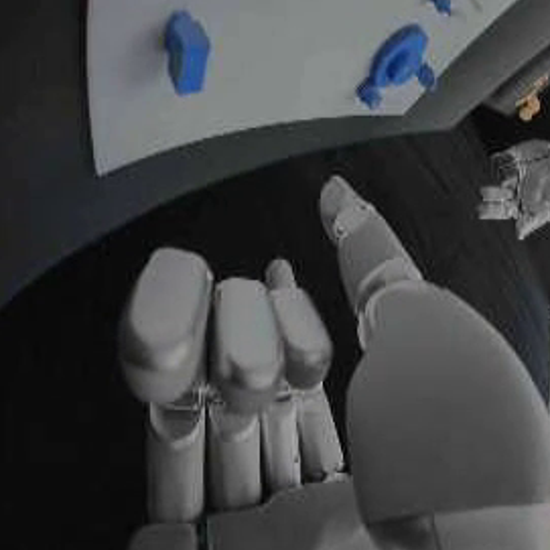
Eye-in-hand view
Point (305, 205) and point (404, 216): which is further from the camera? Point (404, 216)
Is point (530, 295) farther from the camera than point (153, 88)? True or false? True
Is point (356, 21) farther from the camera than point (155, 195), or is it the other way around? Point (155, 195)
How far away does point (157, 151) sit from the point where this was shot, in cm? 16.9 cm
